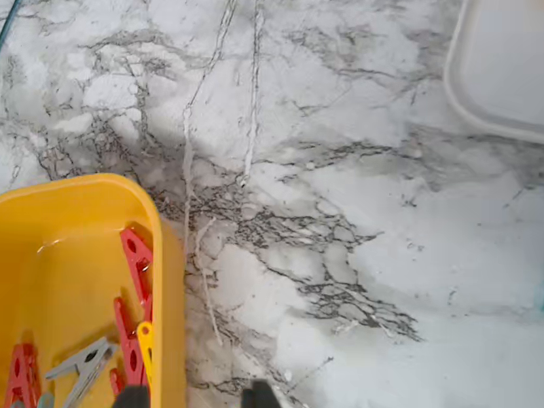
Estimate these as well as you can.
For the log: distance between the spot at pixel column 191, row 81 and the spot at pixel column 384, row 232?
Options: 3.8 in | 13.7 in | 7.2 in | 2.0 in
7.2 in
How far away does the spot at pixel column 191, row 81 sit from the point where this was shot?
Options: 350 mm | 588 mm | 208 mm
350 mm
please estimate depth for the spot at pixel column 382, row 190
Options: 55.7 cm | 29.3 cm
29.3 cm
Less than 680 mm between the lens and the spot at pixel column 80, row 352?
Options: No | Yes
Yes
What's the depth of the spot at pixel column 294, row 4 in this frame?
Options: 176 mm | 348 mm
348 mm
